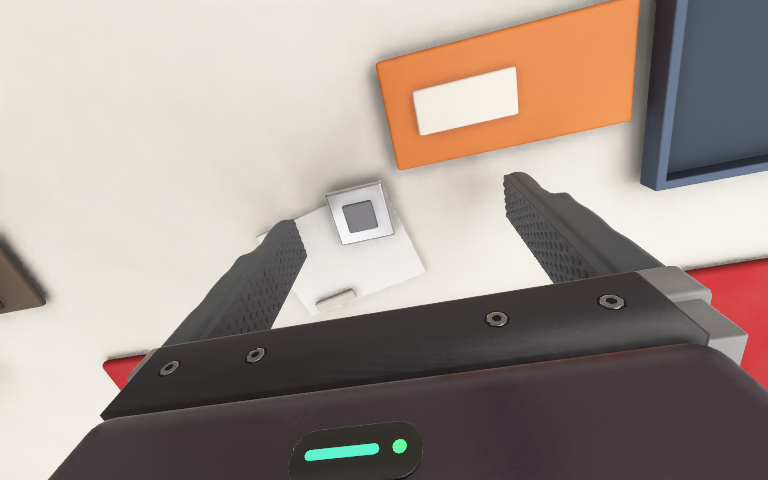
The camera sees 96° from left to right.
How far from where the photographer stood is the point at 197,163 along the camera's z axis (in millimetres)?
205

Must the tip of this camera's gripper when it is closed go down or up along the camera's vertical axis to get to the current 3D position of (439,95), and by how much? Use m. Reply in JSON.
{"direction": "up", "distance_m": 0.059}

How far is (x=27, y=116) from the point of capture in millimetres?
198

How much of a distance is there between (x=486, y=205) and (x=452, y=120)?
5.9cm

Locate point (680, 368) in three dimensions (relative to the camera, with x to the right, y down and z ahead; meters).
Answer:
(0.042, 0.018, 0.048)

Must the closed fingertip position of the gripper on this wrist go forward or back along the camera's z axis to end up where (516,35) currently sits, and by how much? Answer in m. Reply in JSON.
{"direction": "back", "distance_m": 0.026}

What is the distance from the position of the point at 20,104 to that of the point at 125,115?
0.195 feet

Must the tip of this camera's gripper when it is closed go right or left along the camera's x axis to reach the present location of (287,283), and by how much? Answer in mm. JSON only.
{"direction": "left", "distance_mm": 54}

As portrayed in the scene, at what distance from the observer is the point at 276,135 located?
19.6 cm

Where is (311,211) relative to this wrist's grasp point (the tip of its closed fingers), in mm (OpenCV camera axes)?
(-52, -6, 27)

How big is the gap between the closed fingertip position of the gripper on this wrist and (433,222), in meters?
0.037

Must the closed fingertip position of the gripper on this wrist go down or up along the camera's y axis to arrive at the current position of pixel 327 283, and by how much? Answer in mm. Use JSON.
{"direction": "down", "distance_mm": 41}

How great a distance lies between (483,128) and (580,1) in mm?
70

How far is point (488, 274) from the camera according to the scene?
0.229 m

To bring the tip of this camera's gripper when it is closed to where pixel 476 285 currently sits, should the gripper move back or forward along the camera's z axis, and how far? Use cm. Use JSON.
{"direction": "forward", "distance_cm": 4.8}

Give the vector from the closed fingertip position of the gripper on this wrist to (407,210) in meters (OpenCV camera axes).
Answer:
(0.007, -0.006, 0.027)

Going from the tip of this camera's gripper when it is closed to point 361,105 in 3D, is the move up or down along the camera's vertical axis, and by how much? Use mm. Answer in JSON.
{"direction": "up", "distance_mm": 61}

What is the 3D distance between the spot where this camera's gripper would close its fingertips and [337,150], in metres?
0.054

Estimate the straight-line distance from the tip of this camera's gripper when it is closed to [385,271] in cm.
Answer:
5.4

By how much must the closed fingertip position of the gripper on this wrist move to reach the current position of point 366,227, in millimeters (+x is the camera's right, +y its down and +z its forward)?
(-18, 4, 20)
